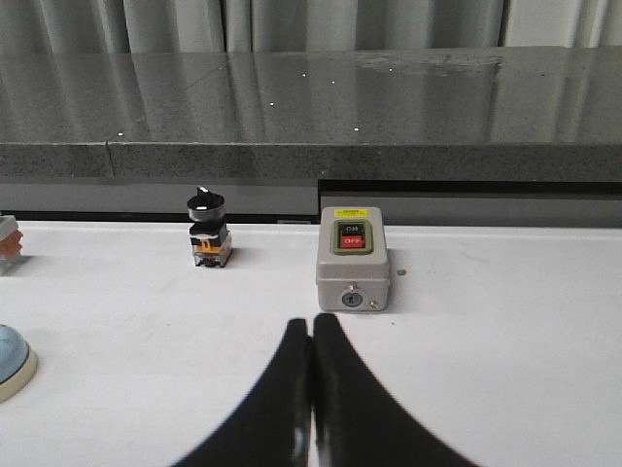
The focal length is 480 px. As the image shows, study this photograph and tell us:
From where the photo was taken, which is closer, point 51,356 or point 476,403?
point 476,403

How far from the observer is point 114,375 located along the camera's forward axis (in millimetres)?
343

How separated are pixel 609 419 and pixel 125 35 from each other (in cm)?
113.2

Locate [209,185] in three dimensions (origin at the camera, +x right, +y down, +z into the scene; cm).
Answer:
(-10.9, -4.1, 53.0)

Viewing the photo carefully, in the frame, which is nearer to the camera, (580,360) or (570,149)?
(580,360)

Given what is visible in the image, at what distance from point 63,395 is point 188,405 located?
87 millimetres

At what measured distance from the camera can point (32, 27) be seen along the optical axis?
3.703 feet

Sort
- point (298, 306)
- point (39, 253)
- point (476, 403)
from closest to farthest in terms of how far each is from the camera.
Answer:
point (476, 403) < point (298, 306) < point (39, 253)

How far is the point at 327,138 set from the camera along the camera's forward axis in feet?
1.643

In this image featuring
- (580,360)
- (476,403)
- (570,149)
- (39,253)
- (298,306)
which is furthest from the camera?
(39,253)

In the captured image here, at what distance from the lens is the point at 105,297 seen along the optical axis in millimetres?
425

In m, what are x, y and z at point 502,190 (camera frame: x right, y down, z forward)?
(0.206, -0.034, 0.508)

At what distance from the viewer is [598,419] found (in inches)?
11.72

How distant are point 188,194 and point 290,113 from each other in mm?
160

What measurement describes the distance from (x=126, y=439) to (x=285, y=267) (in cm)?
20.6

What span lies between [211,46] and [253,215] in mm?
643

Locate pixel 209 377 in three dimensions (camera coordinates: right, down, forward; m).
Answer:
(-0.070, 0.109, 0.339)

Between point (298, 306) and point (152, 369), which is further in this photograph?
point (298, 306)

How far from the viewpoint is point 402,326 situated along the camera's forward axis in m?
0.379

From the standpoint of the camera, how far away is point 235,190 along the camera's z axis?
0.535 metres

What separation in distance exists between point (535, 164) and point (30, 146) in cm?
52.0

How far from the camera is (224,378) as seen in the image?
0.337 meters

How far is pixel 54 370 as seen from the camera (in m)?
0.349
